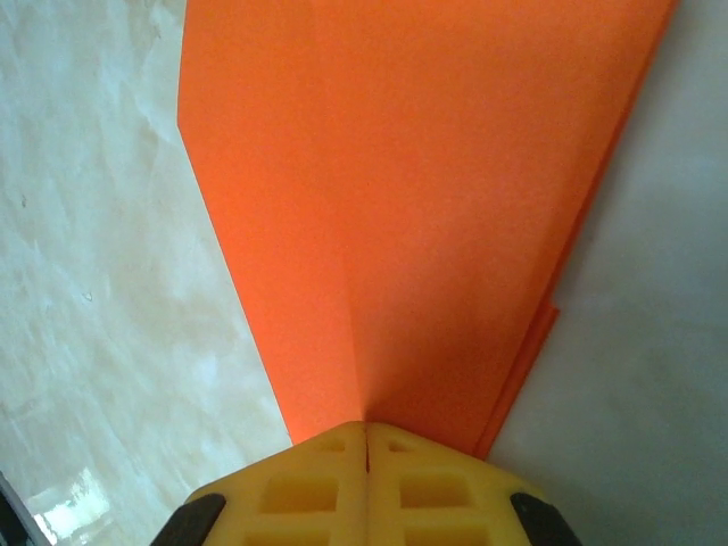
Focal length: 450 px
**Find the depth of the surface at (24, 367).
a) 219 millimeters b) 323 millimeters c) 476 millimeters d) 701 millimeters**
a)

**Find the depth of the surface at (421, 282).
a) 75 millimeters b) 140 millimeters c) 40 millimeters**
a)

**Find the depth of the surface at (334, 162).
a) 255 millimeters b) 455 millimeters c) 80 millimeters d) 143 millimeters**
c)

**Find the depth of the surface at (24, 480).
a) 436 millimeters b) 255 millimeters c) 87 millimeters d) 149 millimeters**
b)

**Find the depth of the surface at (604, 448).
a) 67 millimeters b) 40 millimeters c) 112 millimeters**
a)

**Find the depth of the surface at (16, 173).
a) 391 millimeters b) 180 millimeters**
b)

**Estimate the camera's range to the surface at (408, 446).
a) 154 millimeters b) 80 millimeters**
b)

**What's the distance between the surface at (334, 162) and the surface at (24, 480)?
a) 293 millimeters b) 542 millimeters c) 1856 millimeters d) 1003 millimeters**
a)

